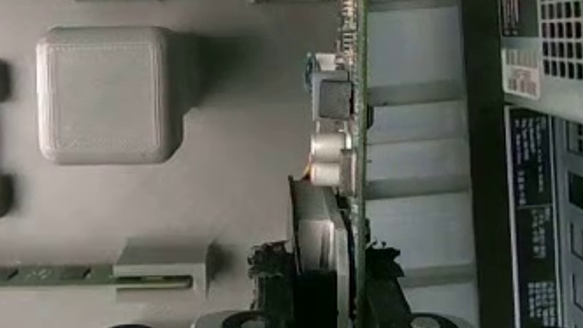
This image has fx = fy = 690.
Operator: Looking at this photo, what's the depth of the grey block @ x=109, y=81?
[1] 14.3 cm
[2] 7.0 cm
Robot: [1]
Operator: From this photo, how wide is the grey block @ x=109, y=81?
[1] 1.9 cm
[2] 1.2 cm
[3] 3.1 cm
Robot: [3]
